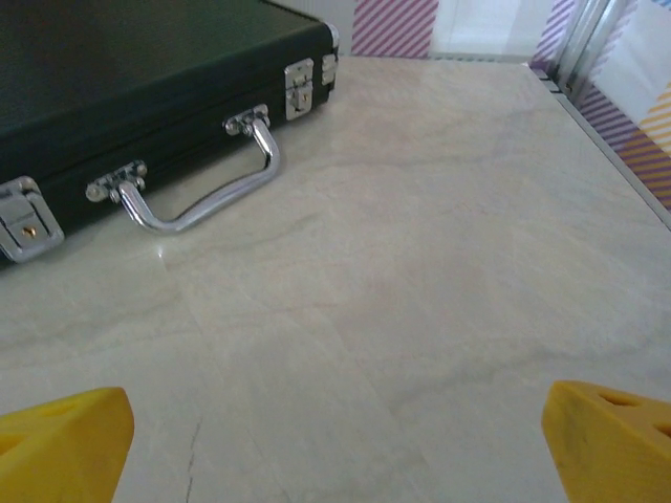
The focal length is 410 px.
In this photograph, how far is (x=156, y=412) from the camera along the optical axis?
174 millimetres

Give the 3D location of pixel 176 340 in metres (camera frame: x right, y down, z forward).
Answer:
(-0.074, 0.042, 0.197)

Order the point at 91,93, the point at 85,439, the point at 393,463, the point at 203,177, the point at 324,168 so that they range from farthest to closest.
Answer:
the point at 324,168, the point at 203,177, the point at 91,93, the point at 393,463, the point at 85,439

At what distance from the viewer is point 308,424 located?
0.175 m

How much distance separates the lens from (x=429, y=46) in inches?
18.23

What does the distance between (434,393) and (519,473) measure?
4.5cm

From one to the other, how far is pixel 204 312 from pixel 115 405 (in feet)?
0.396

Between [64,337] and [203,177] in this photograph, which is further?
[203,177]

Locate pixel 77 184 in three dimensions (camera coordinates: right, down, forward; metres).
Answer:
(-0.131, -0.035, 0.211)

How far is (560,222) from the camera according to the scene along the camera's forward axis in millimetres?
276

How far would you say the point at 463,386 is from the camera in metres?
0.192

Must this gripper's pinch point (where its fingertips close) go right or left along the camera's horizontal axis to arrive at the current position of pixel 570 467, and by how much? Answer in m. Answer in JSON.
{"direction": "right", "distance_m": 0.048}

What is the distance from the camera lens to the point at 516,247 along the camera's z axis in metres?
0.257

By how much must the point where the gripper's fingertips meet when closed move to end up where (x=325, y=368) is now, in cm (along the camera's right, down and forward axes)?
(-0.4, 1.9, 10.0)

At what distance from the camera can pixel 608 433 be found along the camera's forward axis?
0.240ft

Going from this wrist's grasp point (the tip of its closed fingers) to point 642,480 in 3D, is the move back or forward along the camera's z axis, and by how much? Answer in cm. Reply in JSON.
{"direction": "back", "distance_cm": 2.7}

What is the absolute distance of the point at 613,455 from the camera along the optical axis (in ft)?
0.235

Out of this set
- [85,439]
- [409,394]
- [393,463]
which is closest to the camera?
[85,439]

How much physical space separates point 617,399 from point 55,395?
200 millimetres

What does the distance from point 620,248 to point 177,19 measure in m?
0.342

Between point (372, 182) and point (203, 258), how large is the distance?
128mm

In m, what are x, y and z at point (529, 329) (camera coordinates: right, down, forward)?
(0.105, 0.040, 0.216)

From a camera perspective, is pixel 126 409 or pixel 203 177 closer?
pixel 126 409

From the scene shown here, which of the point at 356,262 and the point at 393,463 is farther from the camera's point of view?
the point at 356,262

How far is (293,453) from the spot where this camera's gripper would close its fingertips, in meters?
0.089

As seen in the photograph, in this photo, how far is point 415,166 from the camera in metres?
0.307

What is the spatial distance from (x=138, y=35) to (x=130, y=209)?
5.21 inches
